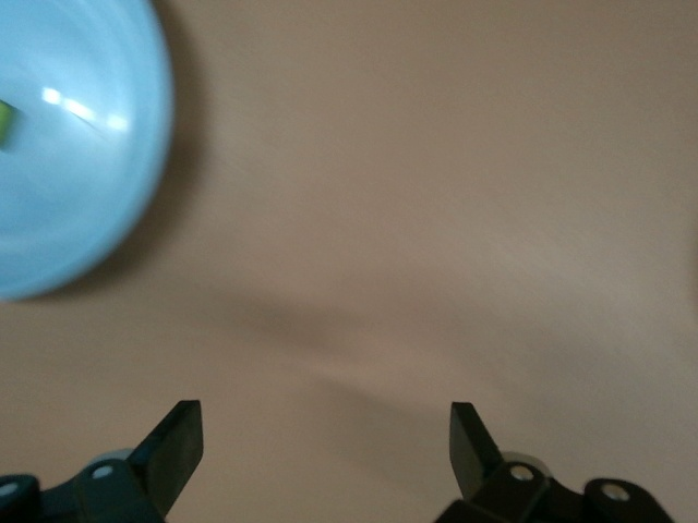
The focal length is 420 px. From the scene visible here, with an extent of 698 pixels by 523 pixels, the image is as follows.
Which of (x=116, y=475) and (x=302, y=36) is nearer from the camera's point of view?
(x=116, y=475)

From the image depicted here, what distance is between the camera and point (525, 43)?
0.217m

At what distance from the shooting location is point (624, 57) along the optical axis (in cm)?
21.7

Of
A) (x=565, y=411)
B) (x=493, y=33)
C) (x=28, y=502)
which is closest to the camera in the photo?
(x=28, y=502)

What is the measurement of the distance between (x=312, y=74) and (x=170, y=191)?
0.097 m

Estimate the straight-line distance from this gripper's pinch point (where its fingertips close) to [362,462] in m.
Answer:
0.092

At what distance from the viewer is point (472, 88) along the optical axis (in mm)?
219

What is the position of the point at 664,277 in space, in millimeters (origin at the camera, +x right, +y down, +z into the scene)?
(170, 6, 228)

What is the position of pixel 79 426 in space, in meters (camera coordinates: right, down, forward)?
(-0.155, 0.091, 0.238)

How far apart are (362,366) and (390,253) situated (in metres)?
0.065

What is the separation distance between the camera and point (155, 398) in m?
0.236

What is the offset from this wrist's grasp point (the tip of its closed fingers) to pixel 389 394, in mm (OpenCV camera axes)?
(31, 10, 72)

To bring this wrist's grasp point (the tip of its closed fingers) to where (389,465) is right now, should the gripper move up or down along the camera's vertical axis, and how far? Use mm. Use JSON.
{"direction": "down", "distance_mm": 52}

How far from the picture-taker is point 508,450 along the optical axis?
0.783 ft

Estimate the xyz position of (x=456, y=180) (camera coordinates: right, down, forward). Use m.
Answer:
(0.055, -0.046, 0.224)

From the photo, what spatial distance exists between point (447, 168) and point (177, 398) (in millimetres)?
195

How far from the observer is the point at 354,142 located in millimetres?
222

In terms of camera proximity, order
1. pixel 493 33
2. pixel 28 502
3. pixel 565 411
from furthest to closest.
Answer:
pixel 565 411 > pixel 493 33 > pixel 28 502

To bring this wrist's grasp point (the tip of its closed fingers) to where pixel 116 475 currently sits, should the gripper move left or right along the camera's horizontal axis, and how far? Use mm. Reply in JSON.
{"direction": "left", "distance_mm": 48}

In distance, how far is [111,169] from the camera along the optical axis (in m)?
0.215

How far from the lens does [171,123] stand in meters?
0.221

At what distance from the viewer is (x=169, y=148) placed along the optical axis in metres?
0.222

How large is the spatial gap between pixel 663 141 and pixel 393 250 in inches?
6.05

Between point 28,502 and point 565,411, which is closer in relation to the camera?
point 28,502

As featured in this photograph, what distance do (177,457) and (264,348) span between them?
0.105m

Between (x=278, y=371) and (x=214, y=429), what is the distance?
51 mm
